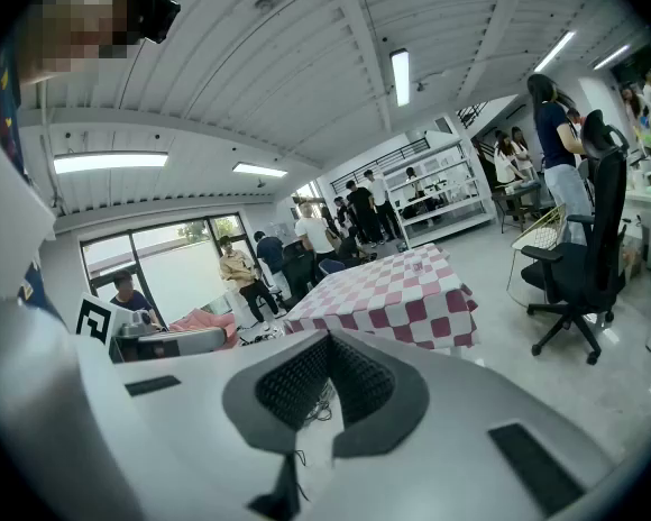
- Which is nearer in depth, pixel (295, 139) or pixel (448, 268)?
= pixel (448, 268)
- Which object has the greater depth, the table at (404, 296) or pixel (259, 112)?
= pixel (259, 112)
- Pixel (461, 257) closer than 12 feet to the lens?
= yes
